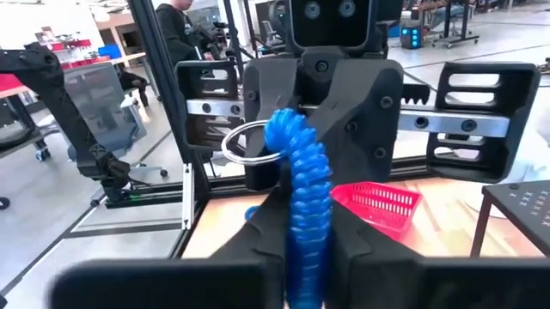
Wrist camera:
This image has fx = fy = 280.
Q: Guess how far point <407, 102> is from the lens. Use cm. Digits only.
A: 14.6
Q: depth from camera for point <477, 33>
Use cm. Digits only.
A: 498.8
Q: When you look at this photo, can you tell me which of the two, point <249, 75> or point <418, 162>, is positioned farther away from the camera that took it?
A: point <418, 162>
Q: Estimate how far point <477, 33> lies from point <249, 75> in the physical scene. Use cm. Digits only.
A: 643.7
